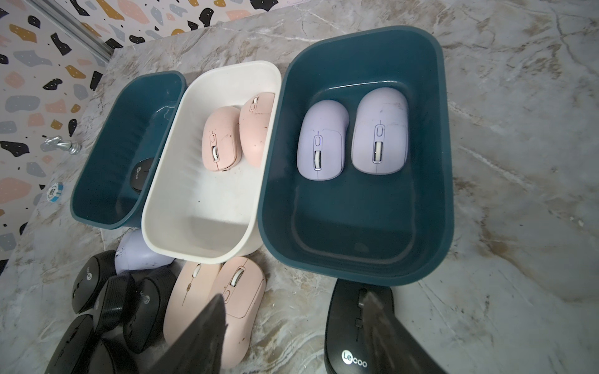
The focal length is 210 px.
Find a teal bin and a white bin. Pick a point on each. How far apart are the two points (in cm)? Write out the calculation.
Teal bin: at (362, 227), depth ≈ 22.9 cm
White bin: at (200, 209), depth ≈ 31.7 cm
Gap across the image ≈ 21.7 cm
Depth gap = 31.7 - 22.9 = 8.8 cm
Straight-line distance = √(gap across the image² + depth gap²) = √(21.7² + 8.8²) = 23.4 cm
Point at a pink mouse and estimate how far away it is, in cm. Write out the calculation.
Position in the image: (254, 116)
Edges: (246, 158), (259, 93)
Span in pixels = √((259 - 246)² + (158 - 93)²) = 66 px
Actual span ≈ 9.4 cm
Distance from the camera = focal length × actual span / span in pixels = 210 × 9.4 / 66 = 29.9 cm
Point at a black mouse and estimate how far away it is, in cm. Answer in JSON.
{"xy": [98, 270], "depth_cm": 30.8}
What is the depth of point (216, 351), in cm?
8.5
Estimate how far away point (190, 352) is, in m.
0.07
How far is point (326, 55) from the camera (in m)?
0.26
